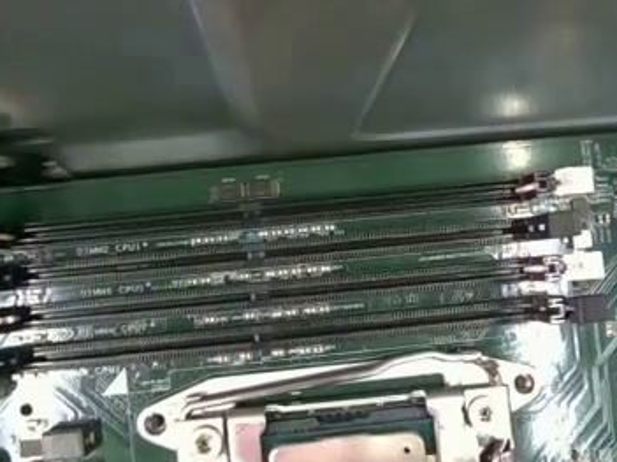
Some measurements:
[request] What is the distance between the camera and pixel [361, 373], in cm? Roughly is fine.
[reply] I'd say 17 cm.
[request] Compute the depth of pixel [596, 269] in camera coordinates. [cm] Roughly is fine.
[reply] 16 cm or so.
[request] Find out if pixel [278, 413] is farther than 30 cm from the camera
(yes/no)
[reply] no
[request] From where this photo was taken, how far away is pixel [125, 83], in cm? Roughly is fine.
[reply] Looks like 12 cm.
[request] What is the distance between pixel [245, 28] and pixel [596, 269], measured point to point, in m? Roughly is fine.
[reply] I'd say 0.11 m.
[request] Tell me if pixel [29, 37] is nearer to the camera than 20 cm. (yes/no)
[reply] yes
